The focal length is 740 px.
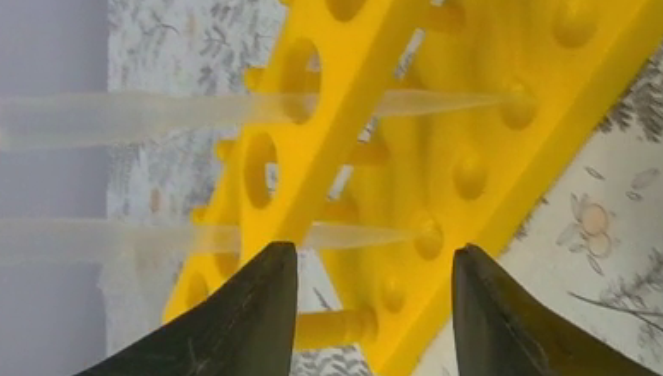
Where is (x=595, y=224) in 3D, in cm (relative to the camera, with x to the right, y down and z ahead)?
(8.0, 1.1, 22.0)

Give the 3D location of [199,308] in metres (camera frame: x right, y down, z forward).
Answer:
(-0.019, 0.017, 0.108)

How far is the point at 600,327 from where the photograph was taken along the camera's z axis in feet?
0.72

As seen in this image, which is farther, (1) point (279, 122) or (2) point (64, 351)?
(2) point (64, 351)

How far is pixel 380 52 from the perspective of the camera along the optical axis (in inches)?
6.45

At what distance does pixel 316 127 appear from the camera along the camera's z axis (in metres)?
0.18

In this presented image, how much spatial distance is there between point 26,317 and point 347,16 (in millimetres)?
649

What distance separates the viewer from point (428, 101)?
0.21 m

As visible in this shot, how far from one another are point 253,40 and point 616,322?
284mm

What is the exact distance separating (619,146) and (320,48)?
0.10 meters

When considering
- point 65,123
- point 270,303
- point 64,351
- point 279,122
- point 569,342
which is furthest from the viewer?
point 64,351

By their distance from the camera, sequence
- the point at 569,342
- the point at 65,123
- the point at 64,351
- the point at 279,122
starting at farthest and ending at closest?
the point at 64,351 > the point at 279,122 > the point at 65,123 > the point at 569,342

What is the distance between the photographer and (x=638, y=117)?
206 mm

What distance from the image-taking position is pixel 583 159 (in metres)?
0.22

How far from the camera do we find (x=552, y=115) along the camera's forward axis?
21.4 cm

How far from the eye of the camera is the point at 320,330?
0.29m

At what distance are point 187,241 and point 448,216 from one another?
8.9 cm

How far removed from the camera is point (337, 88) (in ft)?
0.57

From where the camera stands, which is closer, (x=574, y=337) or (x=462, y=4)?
(x=574, y=337)

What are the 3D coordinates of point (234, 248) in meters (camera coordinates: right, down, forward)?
(-0.029, 0.018, 0.224)

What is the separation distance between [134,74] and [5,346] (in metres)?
0.29

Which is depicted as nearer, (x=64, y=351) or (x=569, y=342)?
(x=569, y=342)

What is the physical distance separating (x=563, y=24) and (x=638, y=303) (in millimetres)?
83
